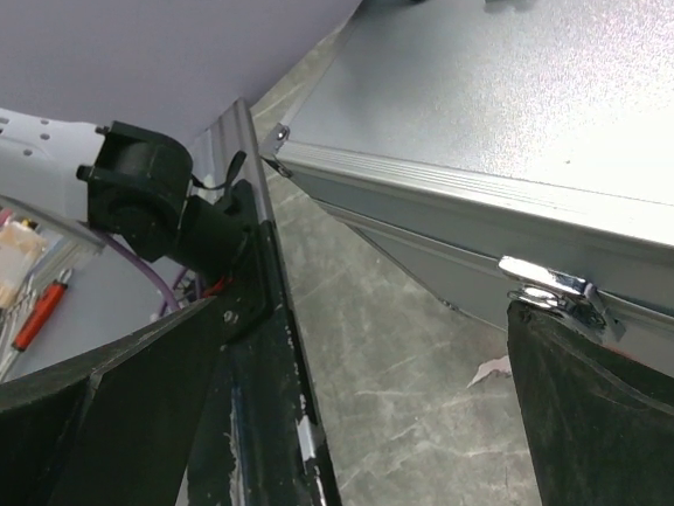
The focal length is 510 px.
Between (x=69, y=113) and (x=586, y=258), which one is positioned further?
(x=69, y=113)

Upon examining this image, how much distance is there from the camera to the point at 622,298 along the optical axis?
0.118 meters

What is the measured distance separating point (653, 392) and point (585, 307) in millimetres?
55

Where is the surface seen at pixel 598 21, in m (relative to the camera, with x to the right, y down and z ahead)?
(0.067, -0.060, 0.124)

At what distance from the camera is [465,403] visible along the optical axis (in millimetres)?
273

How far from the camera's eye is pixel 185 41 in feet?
2.110

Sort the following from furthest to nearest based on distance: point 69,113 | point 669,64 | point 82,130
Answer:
point 69,113 > point 82,130 > point 669,64

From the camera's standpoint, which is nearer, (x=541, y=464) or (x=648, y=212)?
(x=648, y=212)

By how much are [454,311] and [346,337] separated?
87mm

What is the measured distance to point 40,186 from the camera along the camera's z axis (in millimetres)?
393

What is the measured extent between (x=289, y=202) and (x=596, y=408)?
433 mm

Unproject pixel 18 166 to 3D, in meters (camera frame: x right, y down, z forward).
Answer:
(-0.229, -0.062, 0.384)

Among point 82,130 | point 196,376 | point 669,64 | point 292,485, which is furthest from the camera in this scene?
point 82,130

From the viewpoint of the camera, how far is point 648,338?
5.17 inches

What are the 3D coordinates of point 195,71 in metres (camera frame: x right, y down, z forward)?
(-0.181, -0.234, 0.670)

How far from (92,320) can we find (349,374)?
0.447 m

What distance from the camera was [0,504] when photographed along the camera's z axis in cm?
6.9

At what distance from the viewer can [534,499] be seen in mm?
227

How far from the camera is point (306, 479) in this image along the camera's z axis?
1.049ft

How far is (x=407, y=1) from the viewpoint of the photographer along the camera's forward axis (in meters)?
0.196

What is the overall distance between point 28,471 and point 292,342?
32.2 centimetres

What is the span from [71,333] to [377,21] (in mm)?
632

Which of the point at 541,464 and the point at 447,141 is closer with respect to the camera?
the point at 541,464
